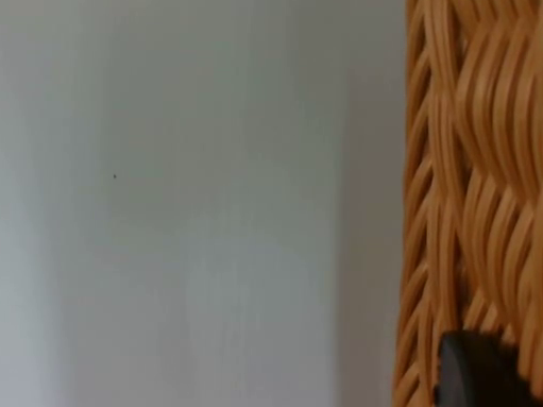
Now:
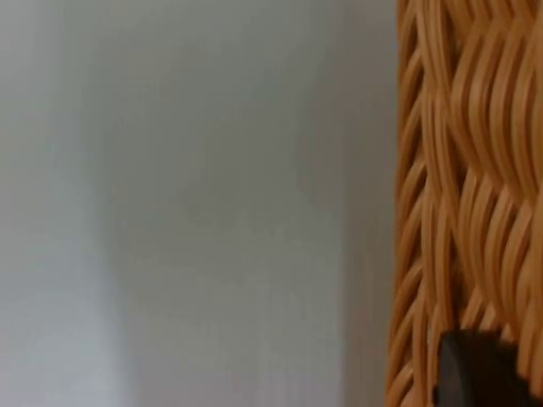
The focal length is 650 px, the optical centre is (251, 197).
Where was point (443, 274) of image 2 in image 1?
moved
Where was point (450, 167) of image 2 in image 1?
moved
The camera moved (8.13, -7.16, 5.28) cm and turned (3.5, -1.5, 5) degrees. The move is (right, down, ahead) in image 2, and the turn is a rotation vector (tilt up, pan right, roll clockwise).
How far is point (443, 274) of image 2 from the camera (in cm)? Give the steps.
Match in image 1: it moved, so can't triangulate
Estimated depth ≈ 14.9 cm
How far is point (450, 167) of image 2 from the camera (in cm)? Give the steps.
Match in image 1: it moved, so can't triangulate
Estimated depth ≈ 14.5 cm
